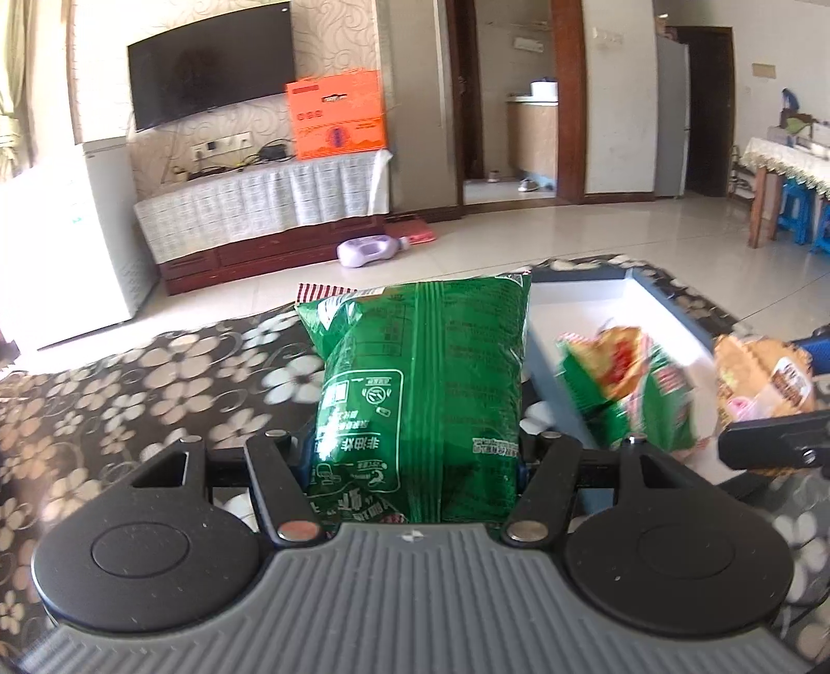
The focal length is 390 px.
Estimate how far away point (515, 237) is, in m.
1.991
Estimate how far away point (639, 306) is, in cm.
39.3
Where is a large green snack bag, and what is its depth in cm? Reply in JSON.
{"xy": [420, 384], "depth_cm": 11.0}
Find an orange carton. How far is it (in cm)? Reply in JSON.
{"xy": [337, 113], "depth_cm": 148.3}
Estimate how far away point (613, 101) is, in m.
2.177
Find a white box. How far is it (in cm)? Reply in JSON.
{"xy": [586, 310], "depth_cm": 40.4}
